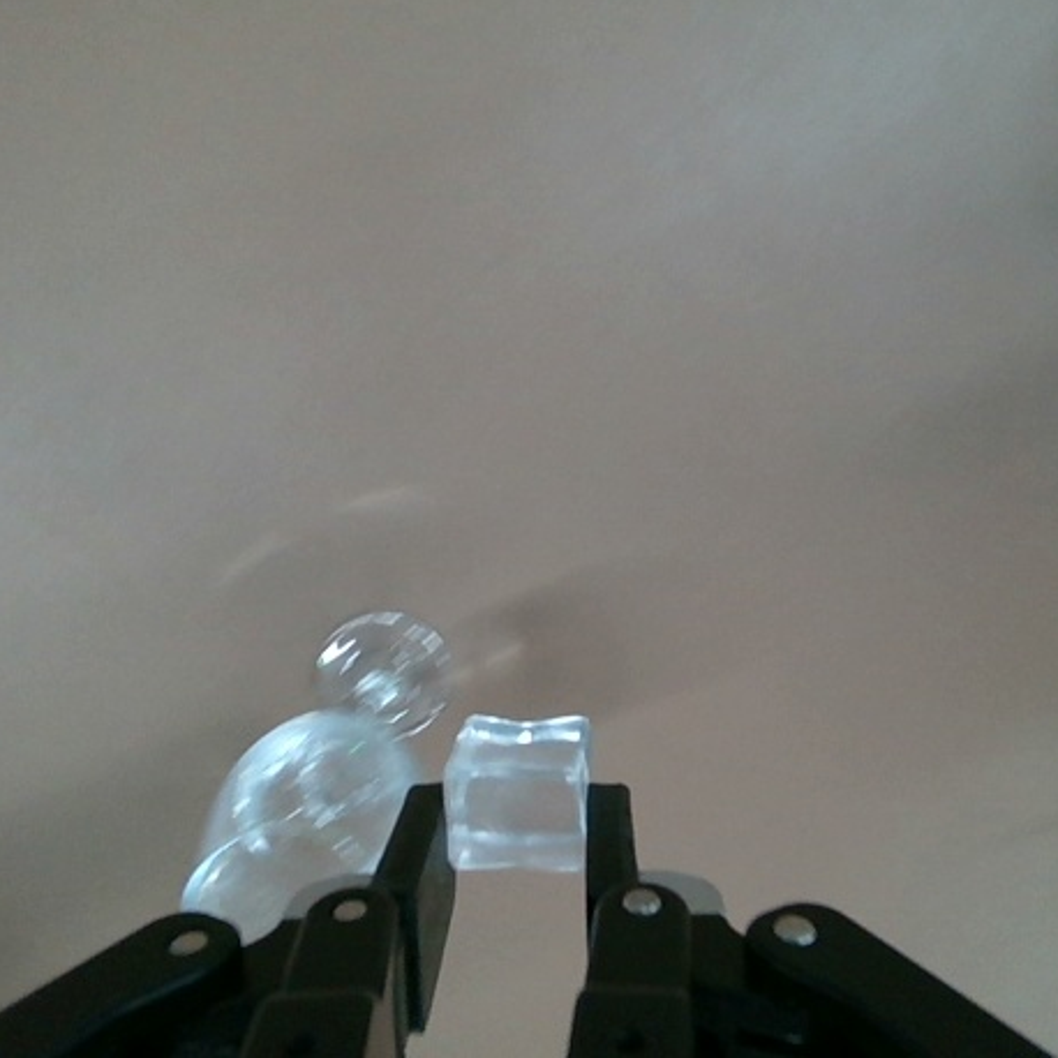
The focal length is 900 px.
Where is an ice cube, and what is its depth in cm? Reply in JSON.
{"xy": [518, 791], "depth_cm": 15.1}
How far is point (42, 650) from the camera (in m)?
0.465
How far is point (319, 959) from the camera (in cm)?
10.6
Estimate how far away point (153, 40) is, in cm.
41.2
